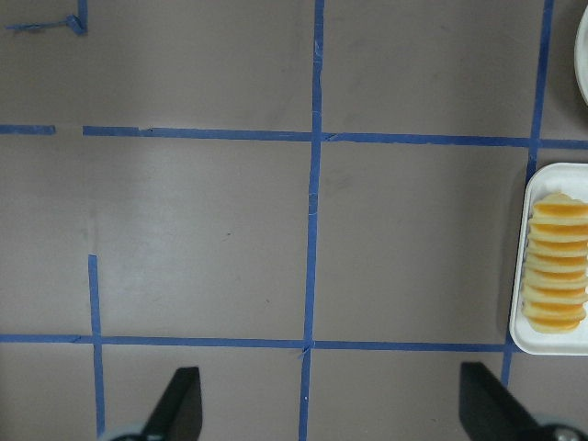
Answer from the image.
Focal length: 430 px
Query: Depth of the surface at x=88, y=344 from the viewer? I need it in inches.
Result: 19.7 in
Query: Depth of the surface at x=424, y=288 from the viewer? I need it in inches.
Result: 19.4 in
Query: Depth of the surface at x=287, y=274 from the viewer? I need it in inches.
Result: 19.2 in
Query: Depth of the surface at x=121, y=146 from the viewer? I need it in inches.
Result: 18.1 in
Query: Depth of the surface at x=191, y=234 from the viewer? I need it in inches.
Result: 18.8 in
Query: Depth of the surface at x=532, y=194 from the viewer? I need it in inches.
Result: 18.5 in
